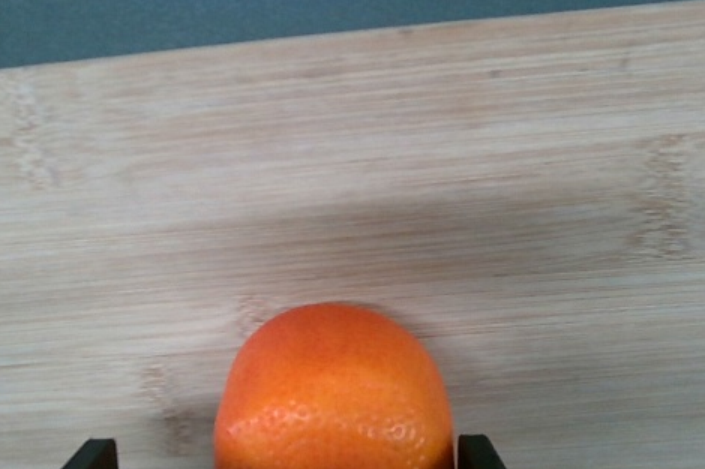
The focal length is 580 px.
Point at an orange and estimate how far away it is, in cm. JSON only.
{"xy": [333, 441], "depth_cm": 13.2}
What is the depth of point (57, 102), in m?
0.17
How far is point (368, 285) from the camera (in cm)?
17.8
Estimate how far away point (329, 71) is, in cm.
16.2
